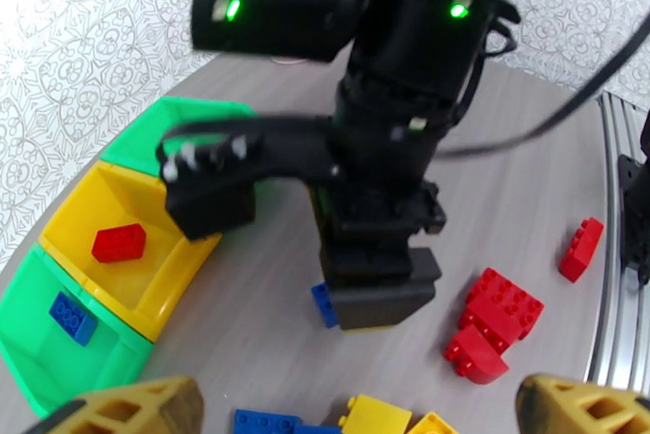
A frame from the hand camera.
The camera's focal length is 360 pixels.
Q1. In a copy of this image mirrored top-to-bottom, is the blue brick at (259, 431) to the right or left of the blue lego at (69, 314)?
A1. right

Q2. Along the image's horizontal, which way should someone push the blue brick at (259, 431) to move it toward the blue lego at (69, 314), left or right?
A2. left

Q3. In standard image coordinates, where y grows downward, which of the blue brick at (259, 431) or the blue lego at (69, 314) has the smaller y value?
A3. the blue lego

